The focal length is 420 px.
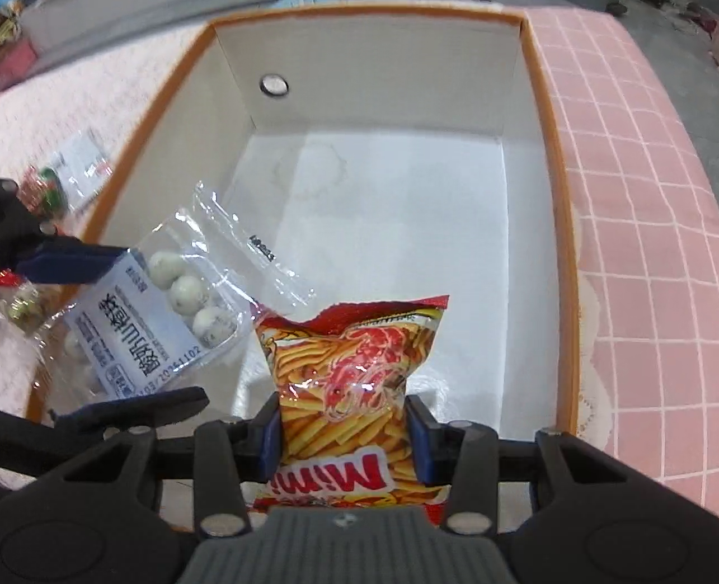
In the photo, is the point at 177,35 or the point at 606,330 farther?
the point at 177,35

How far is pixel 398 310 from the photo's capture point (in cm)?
14.5

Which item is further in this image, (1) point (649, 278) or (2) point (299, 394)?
(1) point (649, 278)

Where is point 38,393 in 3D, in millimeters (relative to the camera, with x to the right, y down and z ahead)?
(-141, 43, 140)

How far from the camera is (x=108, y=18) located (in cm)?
134.4

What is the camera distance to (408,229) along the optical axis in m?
0.28

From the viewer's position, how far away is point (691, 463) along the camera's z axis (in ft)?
0.62

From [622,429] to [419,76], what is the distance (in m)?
0.26

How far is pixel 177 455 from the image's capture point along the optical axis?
0.272ft

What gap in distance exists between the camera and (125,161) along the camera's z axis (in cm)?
19.0

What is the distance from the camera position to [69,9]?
4.052ft

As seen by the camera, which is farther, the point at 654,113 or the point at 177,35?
the point at 177,35

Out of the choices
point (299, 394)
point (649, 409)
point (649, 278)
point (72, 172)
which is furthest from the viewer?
point (72, 172)

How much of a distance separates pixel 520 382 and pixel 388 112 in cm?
21.7

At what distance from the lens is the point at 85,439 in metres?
0.10

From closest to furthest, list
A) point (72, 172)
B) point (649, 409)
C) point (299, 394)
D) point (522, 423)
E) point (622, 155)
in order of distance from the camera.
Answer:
1. point (299, 394)
2. point (522, 423)
3. point (649, 409)
4. point (622, 155)
5. point (72, 172)

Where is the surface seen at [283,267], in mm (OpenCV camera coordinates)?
(-50, -16, 272)

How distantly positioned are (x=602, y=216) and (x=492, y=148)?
0.323ft

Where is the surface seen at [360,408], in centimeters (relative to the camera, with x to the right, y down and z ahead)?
(0.0, 3.5, 12.2)

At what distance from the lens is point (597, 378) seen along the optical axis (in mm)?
221

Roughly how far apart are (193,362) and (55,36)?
7.481ft

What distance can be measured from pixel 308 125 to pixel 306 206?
0.08m

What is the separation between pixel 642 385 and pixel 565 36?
37.4 cm
